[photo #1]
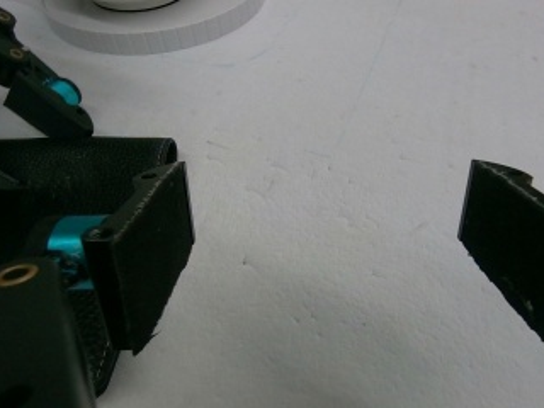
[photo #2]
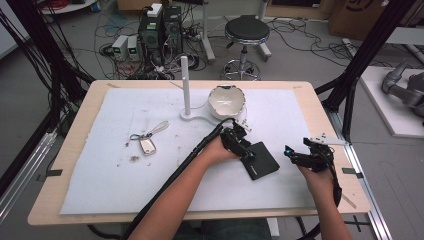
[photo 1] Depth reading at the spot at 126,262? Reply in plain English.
It's roughly 7.4 cm from the lens.
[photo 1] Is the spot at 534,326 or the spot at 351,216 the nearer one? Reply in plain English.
The spot at 534,326 is closer to the camera.
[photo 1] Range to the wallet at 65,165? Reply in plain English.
It's about 17.2 cm away.
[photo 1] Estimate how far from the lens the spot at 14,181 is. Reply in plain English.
About 16.2 cm.
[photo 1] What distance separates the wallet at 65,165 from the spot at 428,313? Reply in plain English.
16.7 cm or so.
